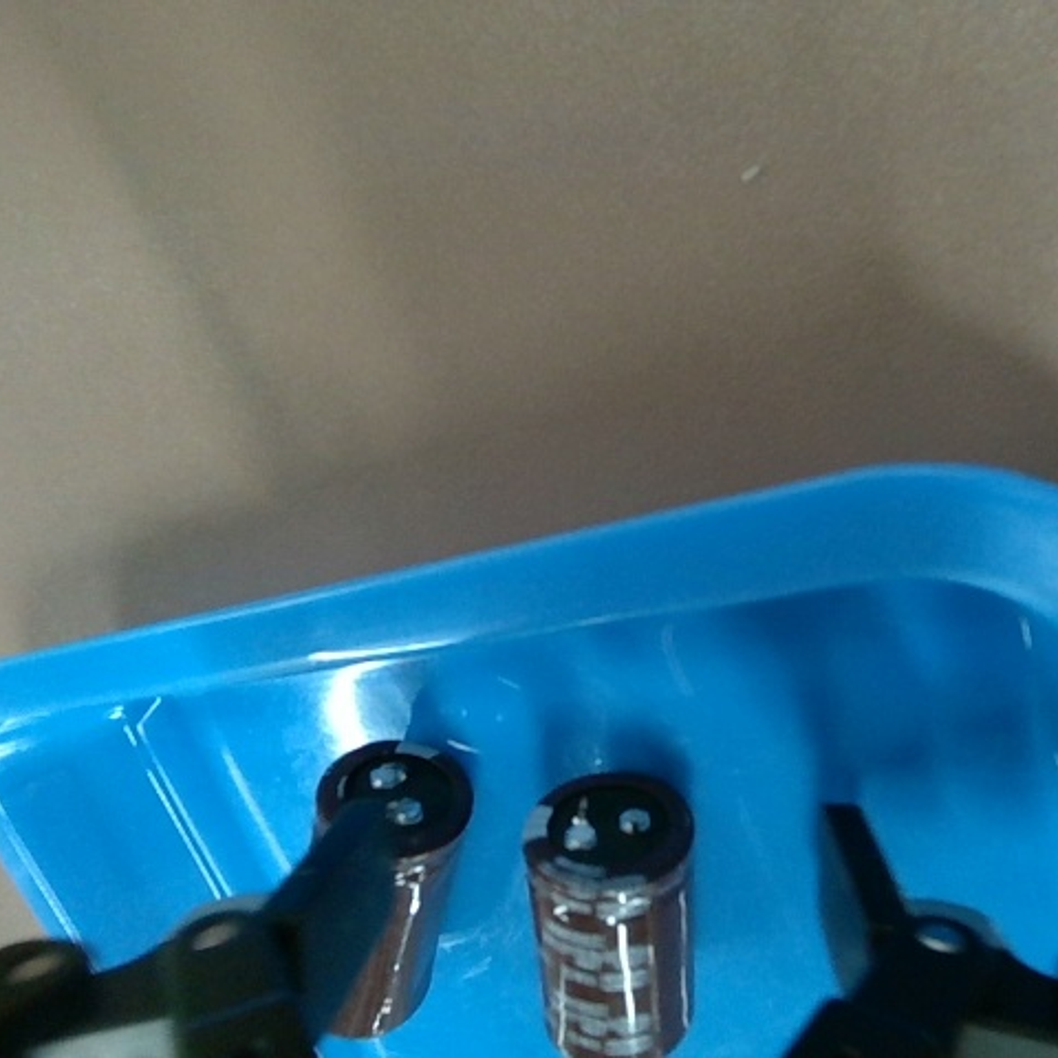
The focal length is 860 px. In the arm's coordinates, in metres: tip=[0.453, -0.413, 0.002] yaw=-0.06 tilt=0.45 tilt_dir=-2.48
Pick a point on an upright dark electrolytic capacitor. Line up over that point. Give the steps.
Upright dark electrolytic capacitor: at (605, 924)
Going straight down, the gripper lands at: (603, 861)
Error right in the image ≈ 0.010 m
Error up in the image ≈ 0.010 m, ignoring height (the point only appears below the landing spot because of the viewpoint)
Image right, in the arm's axes = (cos(yaw), sin(yaw)) = (cos(-0.06), sin(-0.06)) = (0.998, -0.060)
Image up, in the arm's axes = (-sin(yaw), cos(yaw)) = (0.060, 0.998)
Move = error right × image right + error up × image up = 0.010 × (0.998, -0.060) + 0.010 × (0.060, 0.998) = (0.011, 0.009) m
Target = tip + move = (0.453, -0.413) + (0.011, 0.009) = (0.464, -0.404) m
Distance to move = √(0.011² + 0.009²) = 0.014 m
Lined up before moving (within 0.02 m)? 0.014 < 0.02, so yes
